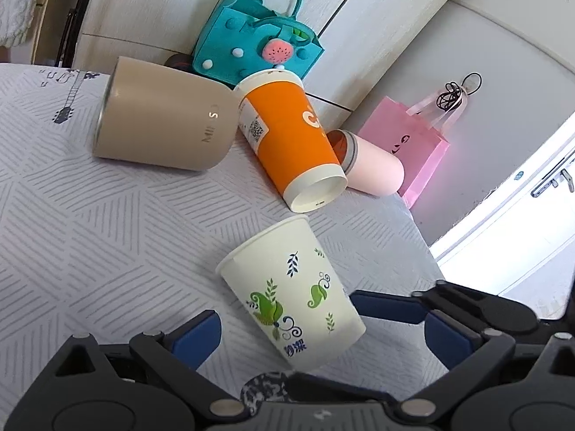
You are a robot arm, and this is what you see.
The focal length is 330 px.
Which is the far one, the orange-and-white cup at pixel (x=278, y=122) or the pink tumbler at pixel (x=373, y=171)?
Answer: the pink tumbler
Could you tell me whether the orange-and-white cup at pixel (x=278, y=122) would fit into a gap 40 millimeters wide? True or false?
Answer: false
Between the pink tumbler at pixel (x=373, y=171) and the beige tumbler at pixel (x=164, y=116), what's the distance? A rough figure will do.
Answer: 255 millimeters
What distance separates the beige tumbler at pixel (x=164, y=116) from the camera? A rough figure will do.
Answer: 189 millimeters
